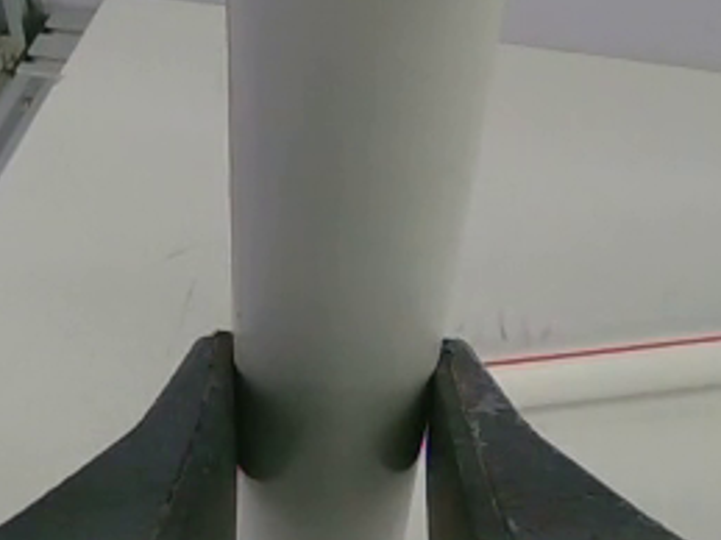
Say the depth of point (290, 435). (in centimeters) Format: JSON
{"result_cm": 12.7}
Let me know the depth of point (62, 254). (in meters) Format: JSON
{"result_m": 0.519}
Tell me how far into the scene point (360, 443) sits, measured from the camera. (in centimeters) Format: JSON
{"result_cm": 12.7}
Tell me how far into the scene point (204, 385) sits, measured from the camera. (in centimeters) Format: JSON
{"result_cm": 12.4}
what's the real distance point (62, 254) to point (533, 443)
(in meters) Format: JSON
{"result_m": 0.442}
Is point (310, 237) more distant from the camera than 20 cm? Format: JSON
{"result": false}
